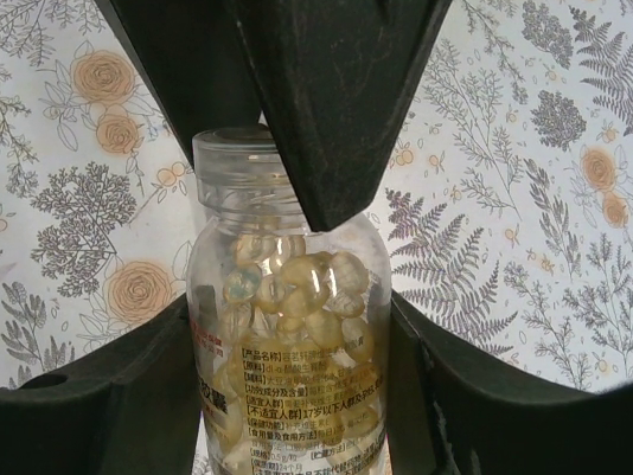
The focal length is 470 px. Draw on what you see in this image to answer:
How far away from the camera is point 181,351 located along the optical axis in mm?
106

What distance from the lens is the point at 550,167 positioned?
418 mm

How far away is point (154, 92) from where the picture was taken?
12.4cm

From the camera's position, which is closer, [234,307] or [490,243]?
[234,307]

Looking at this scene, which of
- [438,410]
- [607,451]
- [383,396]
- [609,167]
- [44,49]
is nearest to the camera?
[607,451]

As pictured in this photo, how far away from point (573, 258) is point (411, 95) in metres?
0.384

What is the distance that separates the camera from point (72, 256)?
27.8 cm

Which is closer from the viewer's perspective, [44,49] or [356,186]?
[356,186]

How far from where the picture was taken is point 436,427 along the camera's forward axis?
82 mm

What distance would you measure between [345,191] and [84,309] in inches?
9.75

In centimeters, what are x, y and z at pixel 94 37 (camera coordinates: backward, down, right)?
(-30.8, -13.6, -15.1)

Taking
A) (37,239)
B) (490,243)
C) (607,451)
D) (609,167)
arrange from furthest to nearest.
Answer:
1. (609,167)
2. (490,243)
3. (37,239)
4. (607,451)

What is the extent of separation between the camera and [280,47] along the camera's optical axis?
0.211ft

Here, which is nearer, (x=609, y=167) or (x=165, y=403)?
(x=165, y=403)

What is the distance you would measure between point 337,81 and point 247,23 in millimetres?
16

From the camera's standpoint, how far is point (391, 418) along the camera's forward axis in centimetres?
12.1

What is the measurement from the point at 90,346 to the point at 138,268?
5.4 centimetres

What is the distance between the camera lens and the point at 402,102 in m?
0.081

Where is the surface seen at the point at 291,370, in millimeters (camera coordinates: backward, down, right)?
(-96, 27, -5)

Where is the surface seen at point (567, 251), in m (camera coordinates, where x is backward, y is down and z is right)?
(-0.405, 0.012, 0.215)

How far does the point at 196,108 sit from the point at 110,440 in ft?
0.295

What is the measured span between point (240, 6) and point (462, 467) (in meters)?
0.074

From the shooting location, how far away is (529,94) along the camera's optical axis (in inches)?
16.83
